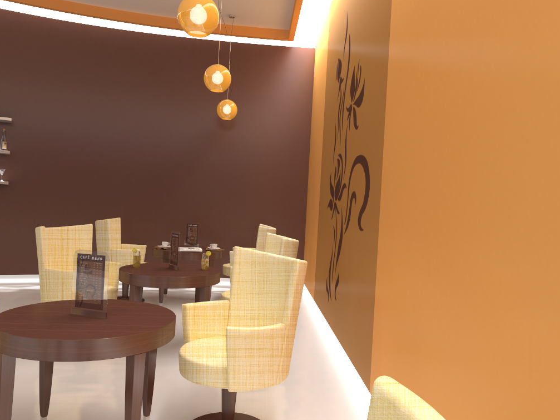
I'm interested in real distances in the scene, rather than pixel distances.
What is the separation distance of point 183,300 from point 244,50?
3.97 meters

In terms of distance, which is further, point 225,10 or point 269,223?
point 269,223

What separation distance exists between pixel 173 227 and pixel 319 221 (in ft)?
8.50

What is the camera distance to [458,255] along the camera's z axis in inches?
76.9

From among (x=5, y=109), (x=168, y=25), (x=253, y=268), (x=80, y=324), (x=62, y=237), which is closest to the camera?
(x=80, y=324)

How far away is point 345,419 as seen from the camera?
3041mm

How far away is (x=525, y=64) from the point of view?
153cm

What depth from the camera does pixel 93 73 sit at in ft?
24.0

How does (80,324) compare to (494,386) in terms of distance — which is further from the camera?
(80,324)

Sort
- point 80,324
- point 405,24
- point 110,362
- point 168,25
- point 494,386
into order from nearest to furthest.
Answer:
point 494,386
point 80,324
point 405,24
point 110,362
point 168,25

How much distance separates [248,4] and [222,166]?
2382 millimetres

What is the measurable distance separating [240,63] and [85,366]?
5363 mm

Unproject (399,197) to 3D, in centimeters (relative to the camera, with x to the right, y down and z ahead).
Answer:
(68, -7, 281)

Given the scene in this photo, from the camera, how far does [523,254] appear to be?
1.49 m

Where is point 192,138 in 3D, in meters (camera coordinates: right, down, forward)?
(-1.36, -1.11, 7.66)

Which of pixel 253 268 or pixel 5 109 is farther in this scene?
pixel 5 109

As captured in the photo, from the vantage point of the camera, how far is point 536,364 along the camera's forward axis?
54.6 inches

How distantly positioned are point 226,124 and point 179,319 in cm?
346

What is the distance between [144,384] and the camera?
112 inches

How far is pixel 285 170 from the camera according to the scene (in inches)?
307

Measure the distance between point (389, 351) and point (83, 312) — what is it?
1.69 m

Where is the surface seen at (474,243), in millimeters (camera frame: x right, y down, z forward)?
(717, 123, 1821)

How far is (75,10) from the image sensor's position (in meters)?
6.99
